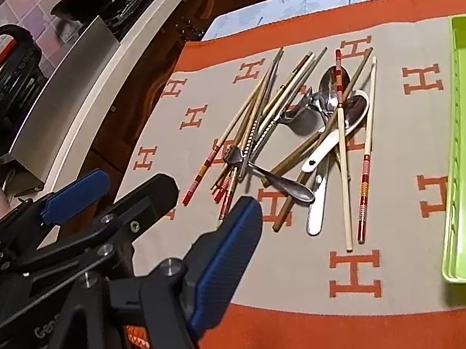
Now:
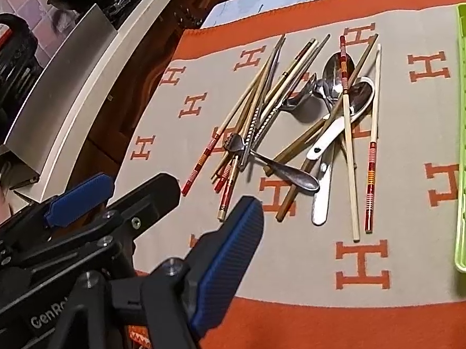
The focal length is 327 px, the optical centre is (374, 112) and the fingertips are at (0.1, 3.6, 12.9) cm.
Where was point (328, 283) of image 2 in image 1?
[322, 291]
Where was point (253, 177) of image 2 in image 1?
[251, 188]
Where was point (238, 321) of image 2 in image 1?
[236, 327]
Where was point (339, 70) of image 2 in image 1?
[335, 83]
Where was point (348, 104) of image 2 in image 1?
[342, 118]
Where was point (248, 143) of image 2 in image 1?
[247, 155]
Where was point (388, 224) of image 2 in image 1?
[380, 235]
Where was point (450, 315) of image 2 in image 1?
[440, 324]
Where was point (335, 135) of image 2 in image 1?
[329, 148]
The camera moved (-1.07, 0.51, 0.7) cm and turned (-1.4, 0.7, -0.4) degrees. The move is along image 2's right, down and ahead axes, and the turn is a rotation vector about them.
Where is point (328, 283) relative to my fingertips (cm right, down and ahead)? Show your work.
In image 1: (322, 291)
Lens distortion: too large to triangulate
Estimated depth ≈ 25.2 cm
Right of the camera ≈ -3.9 cm
Down from the camera ≈ 14.7 cm
Offset = (right, down, depth) − fingertips = (-3.9, 14.7, 25.2) − (0.1, 3.6, 12.9) = (-4.0, 11.1, 12.3) cm
Would closing now pinch that exact spot? no
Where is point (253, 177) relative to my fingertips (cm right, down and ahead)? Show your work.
In image 1: (251, 188)
Lens distortion: too large to triangulate
Estimated depth ≈ 33.9 cm
Right of the camera ≈ -13.4 cm
Down from the camera ≈ 7.3 cm
Offset = (right, down, depth) − fingertips = (-13.4, 7.3, 33.9) − (0.1, 3.6, 12.9) = (-13.5, 3.7, 21.0) cm
Would closing now pinch that exact spot? no
